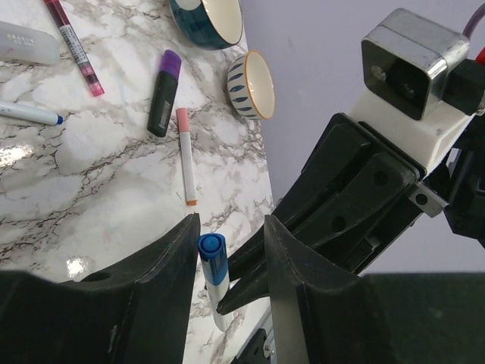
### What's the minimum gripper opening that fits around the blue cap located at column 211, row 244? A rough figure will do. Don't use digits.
eleven millimetres

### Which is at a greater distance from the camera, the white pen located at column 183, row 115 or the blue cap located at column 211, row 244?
the white pen

